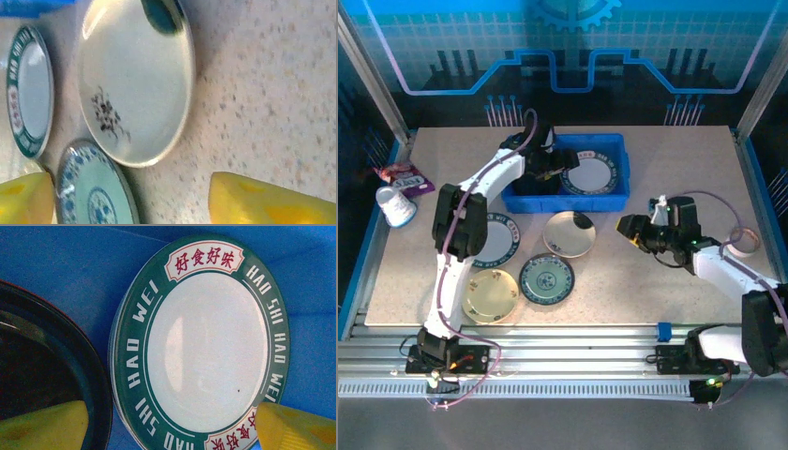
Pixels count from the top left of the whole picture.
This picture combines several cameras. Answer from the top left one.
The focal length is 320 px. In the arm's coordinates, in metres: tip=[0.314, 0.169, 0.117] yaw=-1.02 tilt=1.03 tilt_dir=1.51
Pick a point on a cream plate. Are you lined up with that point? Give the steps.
Cream plate: pixel (137, 70)
Spot straight below the gripper: (308, 145)
Offset right in the image ≈ -0.133 m
Offset up in the image ≈ 0.043 m
Image right, in the arm's axes = (cos(yaw), sin(yaw)) = (cos(-1.02), sin(-1.02)) = (0.523, -0.852)
Image up, in the arm's axes = (-sin(yaw), cos(yaw)) = (0.852, 0.523)
Move = offset right × image right + offset up × image up = -0.133 × (0.523, -0.852) + 0.043 × (0.852, 0.523) = (-0.033, 0.136) m
Target = tip + move = (0.314, 0.169) + (-0.033, 0.136) = (0.281, 0.305) m
Length of the move = √((-0.033)² + 0.136²) = 0.140 m
Lined up (within 0.02 m)? 0.140 ≥ 0.02, so no
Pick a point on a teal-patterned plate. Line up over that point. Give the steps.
Teal-patterned plate: pixel (96, 206)
Spot straight below the gripper: (308, 145)
Offset right in the image ≈ -0.204 m
Offset up in the image ≈ -0.087 m
Image right, in the arm's axes = (cos(yaw), sin(yaw)) = (cos(-1.02), sin(-1.02)) = (0.523, -0.852)
Image up, in the arm's axes = (-sin(yaw), cos(yaw)) = (0.852, 0.523)
Move = offset right × image right + offset up × image up = -0.204 × (0.523, -0.852) + (-0.087) × (0.852, 0.523) = (-0.181, 0.128) m
Target = tip + move = (0.314, 0.169) + (-0.181, 0.128) = (0.133, 0.297) m
Length of the move = √((-0.181)² + 0.128²) = 0.222 m
Already lined up (within 0.02 m)? 0.222 ≥ 0.02, so no
